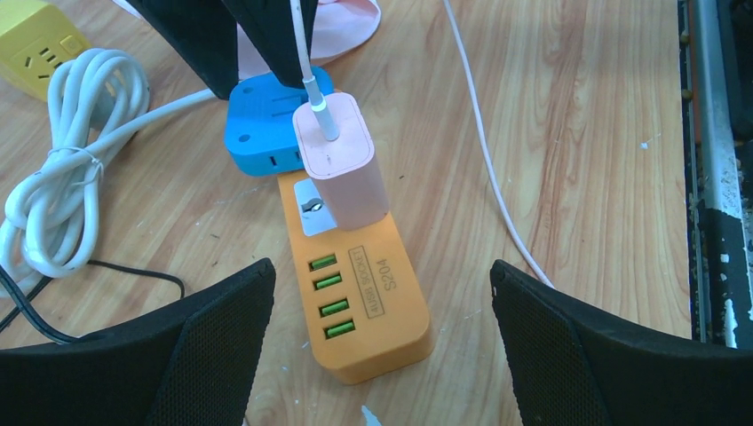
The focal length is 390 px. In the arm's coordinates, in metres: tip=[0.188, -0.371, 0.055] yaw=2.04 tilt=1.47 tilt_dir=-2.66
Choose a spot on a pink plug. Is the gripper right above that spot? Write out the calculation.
Pink plug: pixel (342, 163)
Where the gripper would land: (387, 278)
Offset right in the image ≈ -0.010 m
Offset up in the image ≈ 0.027 m
Image right, in the arm's axes = (cos(yaw), sin(yaw)) = (cos(2.04), sin(2.04)) = (-0.452, 0.892)
Image up, in the arm's axes = (-sin(yaw), cos(yaw)) = (-0.892, -0.452)
Move = offset right · image right + offset up · image up = -0.010 · (-0.452, 0.892) + 0.027 · (-0.892, -0.452) = (-0.020, -0.021) m
Goal = tip + move = (0.188, -0.371) + (-0.020, -0.021) = (0.168, -0.392) m
Length of the move = √((-0.020)² + (-0.021)²) = 0.029 m
Lined up (within 0.02 m)? 0.029 ≥ 0.02, so no
